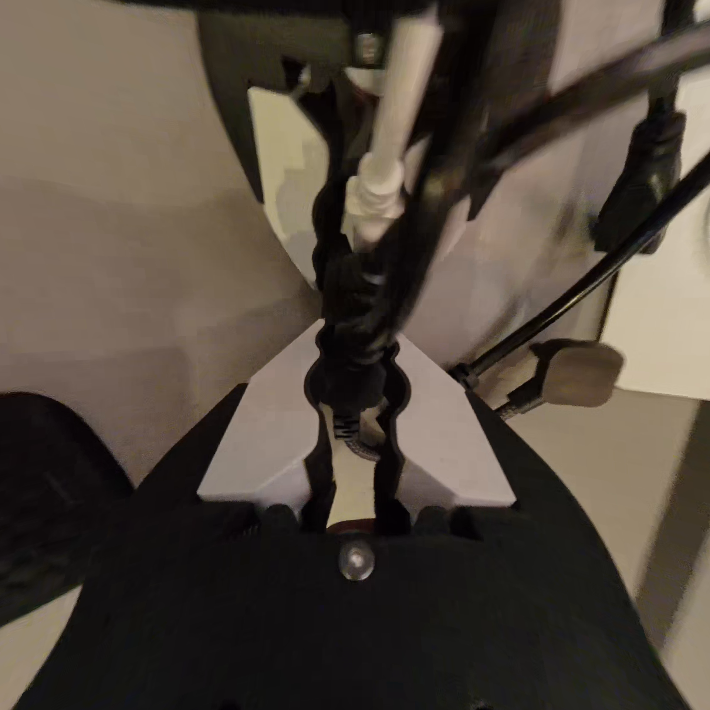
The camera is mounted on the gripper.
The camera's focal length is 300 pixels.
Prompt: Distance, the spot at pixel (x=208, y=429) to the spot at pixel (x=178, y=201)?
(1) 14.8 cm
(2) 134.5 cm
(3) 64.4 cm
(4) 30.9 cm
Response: (1)

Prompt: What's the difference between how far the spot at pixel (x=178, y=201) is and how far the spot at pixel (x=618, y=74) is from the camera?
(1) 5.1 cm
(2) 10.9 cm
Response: (2)

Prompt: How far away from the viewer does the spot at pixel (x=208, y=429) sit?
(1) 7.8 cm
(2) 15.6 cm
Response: (1)

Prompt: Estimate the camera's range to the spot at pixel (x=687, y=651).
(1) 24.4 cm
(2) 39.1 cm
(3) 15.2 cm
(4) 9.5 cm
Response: (1)

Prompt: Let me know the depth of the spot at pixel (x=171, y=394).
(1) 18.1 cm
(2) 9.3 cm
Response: (1)

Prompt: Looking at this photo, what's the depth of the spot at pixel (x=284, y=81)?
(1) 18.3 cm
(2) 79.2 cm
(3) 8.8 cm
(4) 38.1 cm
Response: (3)

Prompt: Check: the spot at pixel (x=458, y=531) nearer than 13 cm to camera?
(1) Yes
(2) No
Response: (1)

